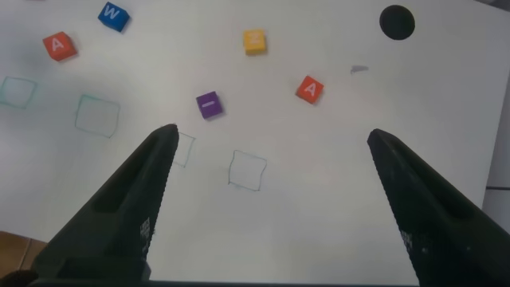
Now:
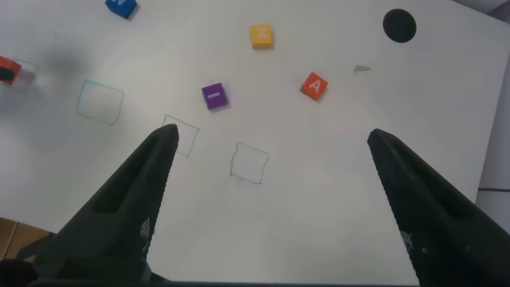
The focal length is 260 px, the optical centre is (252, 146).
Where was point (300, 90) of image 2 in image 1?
[296, 94]
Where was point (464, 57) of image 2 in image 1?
[466, 50]
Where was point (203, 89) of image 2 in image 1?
[197, 99]
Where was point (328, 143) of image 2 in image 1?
[326, 147]
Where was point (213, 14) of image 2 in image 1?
[205, 22]
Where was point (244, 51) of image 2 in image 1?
[237, 57]
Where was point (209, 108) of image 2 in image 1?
[205, 117]
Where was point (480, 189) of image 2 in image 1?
[488, 187]
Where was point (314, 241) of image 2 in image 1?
[315, 247]
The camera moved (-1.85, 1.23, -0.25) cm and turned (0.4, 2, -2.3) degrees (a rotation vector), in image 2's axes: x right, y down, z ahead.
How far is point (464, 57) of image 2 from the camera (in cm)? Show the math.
Match in image 1: (466, 50)
Lens distortion: small
Without the rotation = (466, 50) rotated by (-0.4, -2, 2.3) degrees = (454, 63)
Disparity in x = 454 - 464 = -10 px
Pixels from centre = 454 - 252 = 202 px
Depth = (focal length · move right - pixels from centre · move ahead) / disparity = (260 · (-1.85) - 202 · (-0.25)) / (-10) = (-481 - (-50.5)) / (-10) = -430.5 / (-10) = 43.0 cm
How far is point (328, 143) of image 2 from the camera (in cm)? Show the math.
Match in image 1: (326, 147)
Lens distortion: small
Without the rotation = (326, 147) rotated by (-0.4, -2, 2.3) degrees = (316, 152)
Disparity in x = 316 - 328 = -12 px
Pixels from centre = 316 - 252 = 64 px
Depth = (focal length · move right - pixels from centre · move ahead) / disparity = (260 · (-1.85) - 64 · (-0.25)) / (-12) = (-481 - (-16)) / (-12) = -465 / (-12) = 38.8 cm
